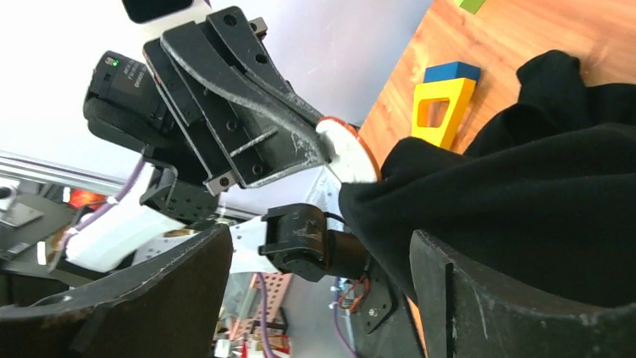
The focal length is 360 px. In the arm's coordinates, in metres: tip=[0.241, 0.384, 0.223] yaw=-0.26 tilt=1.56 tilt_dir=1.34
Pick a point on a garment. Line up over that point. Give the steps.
Garment: at (561, 203)
Spot straight below the gripper: (619, 312)
Gap right in the image ≈ 0.055 m, after correcting for the viewing angle (in raw pixels, the point is left of the landing spot)
Gap up in the image ≈ 0.005 m
Image right, in the arm's axes = (cos(yaw), sin(yaw)) = (cos(-0.26), sin(-0.26)) = (0.966, -0.257)
Image up, in the arm's axes = (-sin(yaw), cos(yaw)) = (0.257, 0.966)
Move = gap right × image right + gap up × image up = 0.055 × (0.966, -0.257) + 0.005 × (0.257, 0.966) = (0.054, -0.009) m
Goal = tip + move = (0.241, 0.384) + (0.054, -0.009) = (0.295, 0.375) m
Distance to move = √(0.054² + (-0.009)²) = 0.055 m
Lined up already (within 0.02 m)? 0.055 ≥ 0.02, so no
